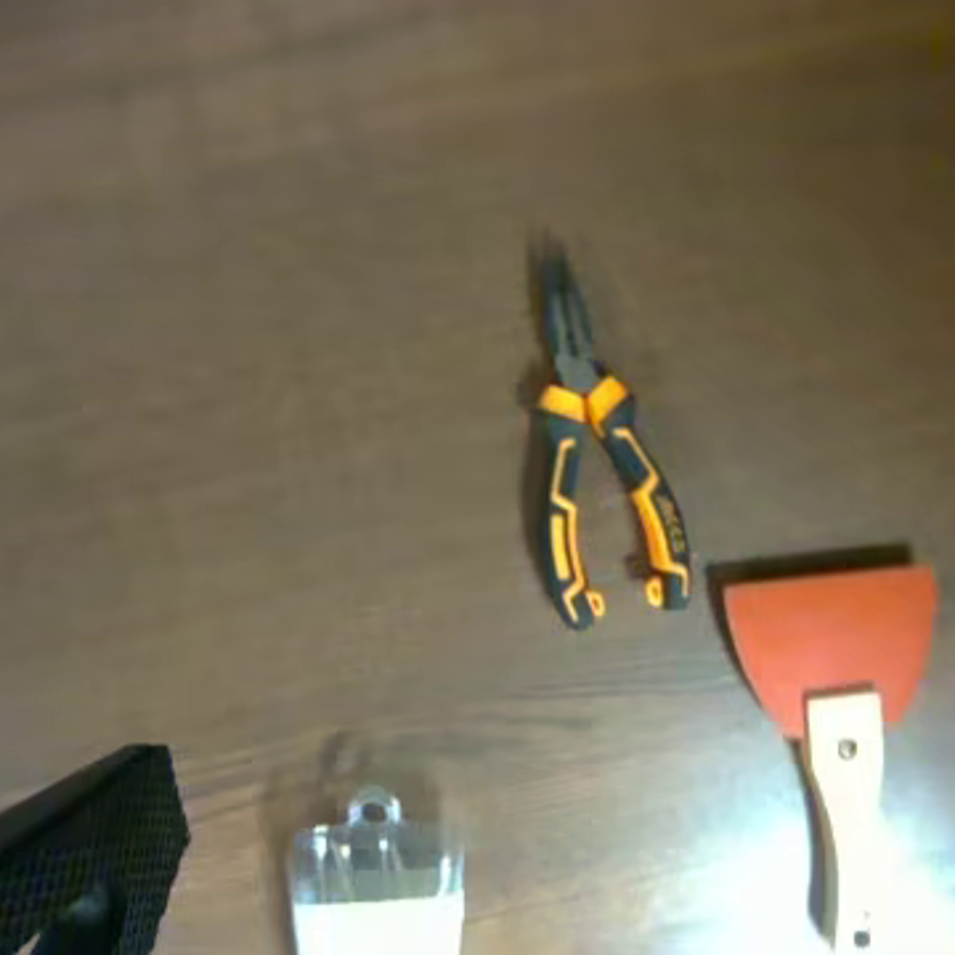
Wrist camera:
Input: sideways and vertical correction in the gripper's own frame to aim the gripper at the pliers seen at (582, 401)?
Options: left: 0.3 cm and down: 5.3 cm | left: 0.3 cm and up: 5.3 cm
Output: left: 0.3 cm and down: 5.3 cm
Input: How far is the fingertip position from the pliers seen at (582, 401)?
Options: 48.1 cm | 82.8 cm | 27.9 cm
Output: 27.9 cm
